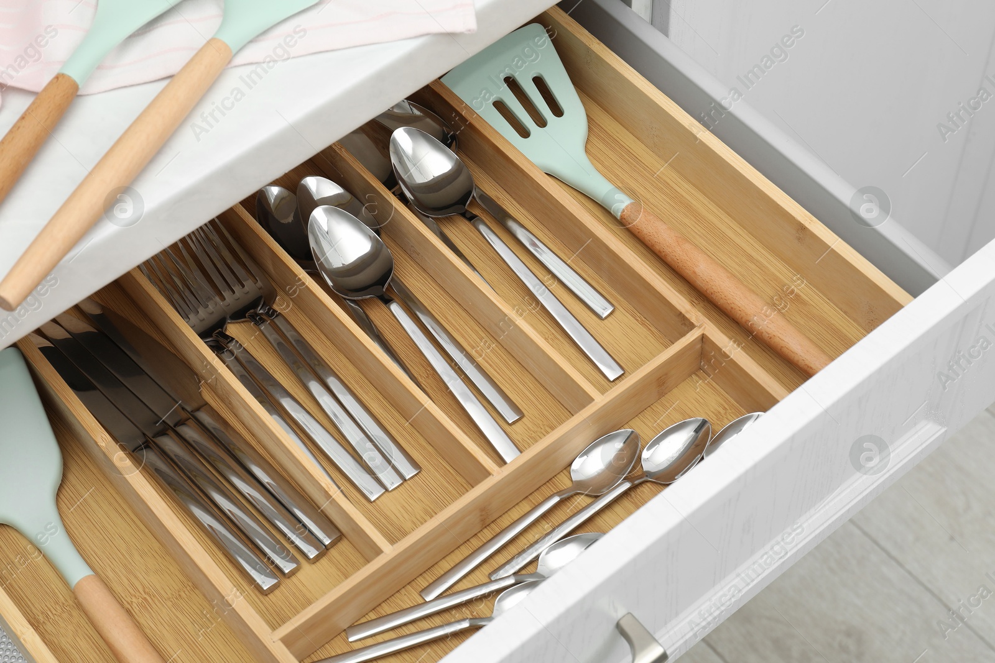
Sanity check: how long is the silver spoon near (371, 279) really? Around 7.3 inches
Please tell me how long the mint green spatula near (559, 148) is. Around 11.0 inches
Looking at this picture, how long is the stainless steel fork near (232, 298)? Around 7.4 inches
